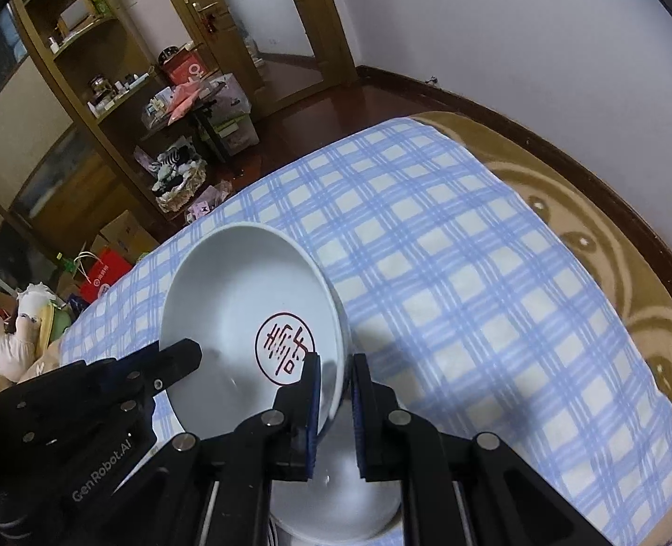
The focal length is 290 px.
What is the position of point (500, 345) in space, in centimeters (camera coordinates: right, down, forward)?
(14.5, 6.2, 21.9)

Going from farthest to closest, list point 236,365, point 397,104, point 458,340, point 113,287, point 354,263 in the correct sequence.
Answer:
1. point 397,104
2. point 113,287
3. point 354,263
4. point 458,340
5. point 236,365

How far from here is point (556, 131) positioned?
2.516 ft

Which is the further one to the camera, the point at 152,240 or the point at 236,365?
the point at 152,240

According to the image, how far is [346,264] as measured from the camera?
311 mm

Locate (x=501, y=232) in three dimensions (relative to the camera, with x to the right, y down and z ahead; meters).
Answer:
(0.179, -0.046, 0.276)

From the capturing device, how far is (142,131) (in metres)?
1.089

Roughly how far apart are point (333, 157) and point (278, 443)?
421mm

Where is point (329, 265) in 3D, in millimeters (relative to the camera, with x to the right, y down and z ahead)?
(-7, -8, 318)

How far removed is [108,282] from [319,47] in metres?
1.856

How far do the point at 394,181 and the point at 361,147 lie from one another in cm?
10.9

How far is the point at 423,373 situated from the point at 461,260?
4.68 inches

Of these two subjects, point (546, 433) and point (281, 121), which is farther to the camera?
point (281, 121)

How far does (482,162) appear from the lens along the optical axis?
34.6cm

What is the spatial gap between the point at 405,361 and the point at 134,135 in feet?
5.120

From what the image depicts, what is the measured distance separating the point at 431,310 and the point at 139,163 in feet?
4.887

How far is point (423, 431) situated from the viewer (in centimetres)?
6.7

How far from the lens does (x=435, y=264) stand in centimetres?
27.7

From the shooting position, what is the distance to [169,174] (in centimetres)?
111.8

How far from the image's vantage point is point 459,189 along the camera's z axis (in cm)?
32.2

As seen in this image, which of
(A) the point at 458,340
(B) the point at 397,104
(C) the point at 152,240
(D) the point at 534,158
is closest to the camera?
(A) the point at 458,340

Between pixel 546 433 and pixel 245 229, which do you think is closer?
pixel 245 229

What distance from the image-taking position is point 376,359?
245mm
